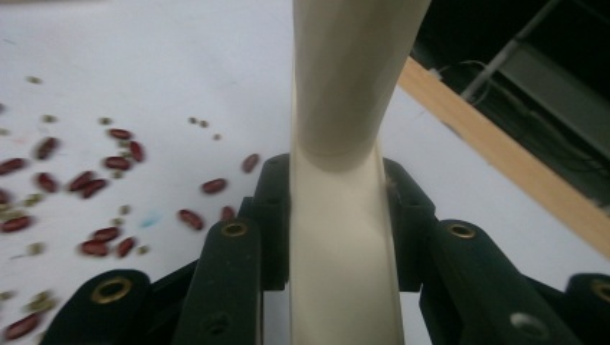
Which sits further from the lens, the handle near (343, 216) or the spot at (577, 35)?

the spot at (577, 35)

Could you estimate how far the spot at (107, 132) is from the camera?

20.9 cm

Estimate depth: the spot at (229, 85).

26.4 cm

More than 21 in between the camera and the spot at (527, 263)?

no

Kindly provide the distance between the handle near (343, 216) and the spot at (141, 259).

13.7 cm

